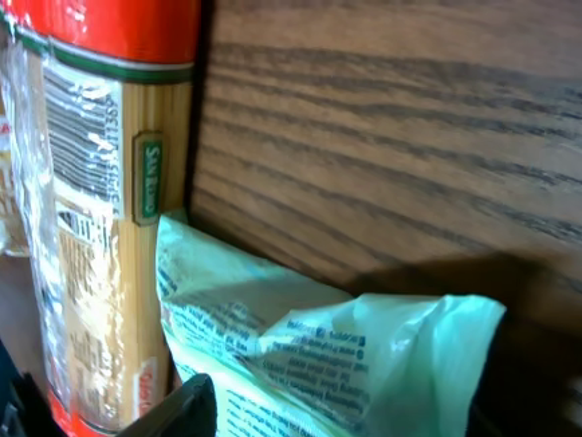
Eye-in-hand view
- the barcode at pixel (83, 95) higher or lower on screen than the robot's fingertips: Higher
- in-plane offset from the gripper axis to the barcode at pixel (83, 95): Left 6.5 cm, then up 5.8 cm
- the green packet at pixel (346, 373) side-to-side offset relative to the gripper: Right 0.4 cm
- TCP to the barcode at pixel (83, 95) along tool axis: 4.8 cm
